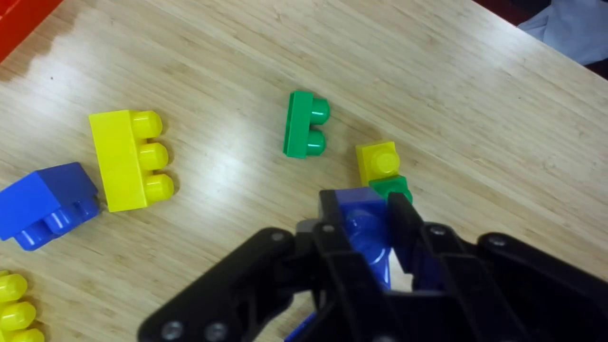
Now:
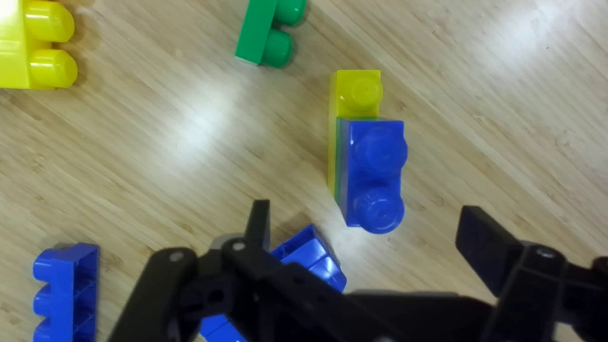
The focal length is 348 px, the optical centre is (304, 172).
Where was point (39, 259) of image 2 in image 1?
hidden
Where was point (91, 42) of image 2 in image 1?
[179, 162]
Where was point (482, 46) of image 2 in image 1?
[468, 107]
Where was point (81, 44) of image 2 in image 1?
[173, 165]
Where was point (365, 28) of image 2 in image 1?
[375, 113]
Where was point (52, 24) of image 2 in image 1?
[157, 159]
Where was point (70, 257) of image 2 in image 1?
hidden
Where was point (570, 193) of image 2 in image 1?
[566, 204]
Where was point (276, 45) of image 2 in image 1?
[314, 141]
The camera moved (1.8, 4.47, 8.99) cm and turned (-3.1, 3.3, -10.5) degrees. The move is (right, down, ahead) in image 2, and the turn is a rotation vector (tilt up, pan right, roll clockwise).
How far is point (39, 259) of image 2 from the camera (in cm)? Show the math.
In image 1: hidden, so can't triangulate
Depth ≈ 27.8 cm
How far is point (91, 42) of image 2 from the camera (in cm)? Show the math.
In image 1: (179, 162)
Lens distortion: small
Corrected for the turn = (179, 162) rotated by (3.1, -3.3, 10.5) degrees = (161, 118)
Shift in y = 118 - 42 = 76 px
Pixels from centre = 118 - 172 = -54 px
Depth = (focal length * move down - pixels from centre * move ahead) / shift = (348 * 4.47 - (-54) * 8.99) / 76 = (1555.56 - (-485.46)) / 76 = 2041.02 / 76 = 26.9 cm
